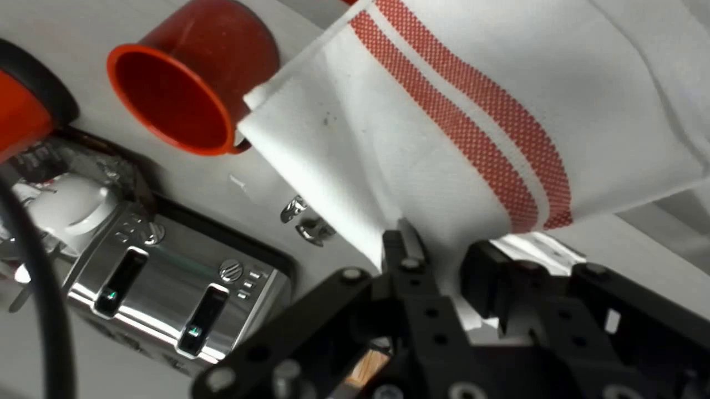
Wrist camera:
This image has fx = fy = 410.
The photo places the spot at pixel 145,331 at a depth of 21 inches.
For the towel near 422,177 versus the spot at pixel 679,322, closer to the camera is the spot at pixel 679,322.
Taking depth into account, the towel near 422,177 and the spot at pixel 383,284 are 2 inches apart.
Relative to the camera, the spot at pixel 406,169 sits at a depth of 7 inches.
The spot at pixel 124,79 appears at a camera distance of 11 inches.
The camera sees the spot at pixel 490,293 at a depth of 5 inches.
